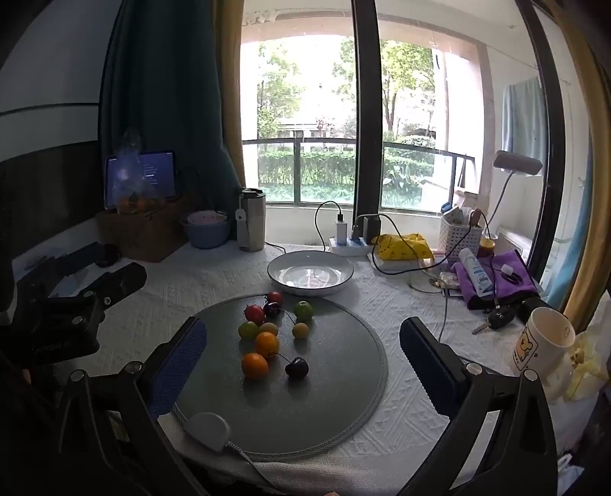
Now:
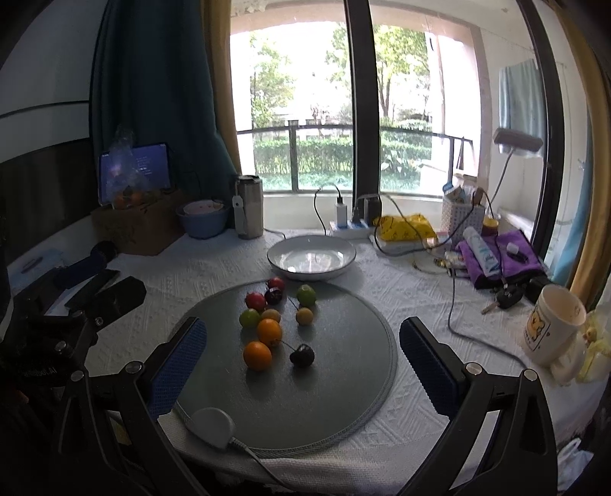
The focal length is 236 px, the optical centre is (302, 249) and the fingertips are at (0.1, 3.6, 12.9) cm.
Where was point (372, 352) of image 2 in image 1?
[364, 367]
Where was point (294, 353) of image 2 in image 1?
[289, 365]
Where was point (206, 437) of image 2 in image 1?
[202, 440]
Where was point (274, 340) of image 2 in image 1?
[271, 352]
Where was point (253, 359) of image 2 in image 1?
[251, 369]
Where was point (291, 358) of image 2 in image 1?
[286, 369]
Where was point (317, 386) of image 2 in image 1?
[310, 397]
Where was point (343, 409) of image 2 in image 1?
[334, 419]
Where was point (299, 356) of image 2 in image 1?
[294, 368]
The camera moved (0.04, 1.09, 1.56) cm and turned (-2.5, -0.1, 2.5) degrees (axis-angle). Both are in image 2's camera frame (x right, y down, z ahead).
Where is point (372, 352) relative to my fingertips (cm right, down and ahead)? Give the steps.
In image 1: (364, 367)
Lens distortion: too large to triangulate
Estimated depth: about 26.4 cm
Right of the camera: about 8.8 cm
Down from the camera: about 12.9 cm
From the fingertips = (right, down, depth) - fingertips = (8.8, 12.9, 26.4) - (0.1, 3.6, 12.9) = (8.7, 9.3, 13.5) cm
Is that point where the fingertips would close? no
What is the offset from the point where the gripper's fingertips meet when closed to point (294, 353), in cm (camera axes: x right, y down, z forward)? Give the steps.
In image 1: (289, 365)
Lens distortion: small
Corrected for the turn = (289, 365) rotated by (2.5, 0.1, -2.5) degrees = (294, 353)
Parallax in x = 294 - 294 = 0 px, too small to triangulate
Estimated depth: about 25.0 cm
Right of the camera: about -0.9 cm
Down from the camera: about 11.9 cm
From the fingertips = (right, down, depth) - fingertips = (-0.9, 11.9, 25.0) - (0.1, 3.6, 12.9) = (-1.0, 8.3, 12.1) cm
Is that point where the fingertips would close? no
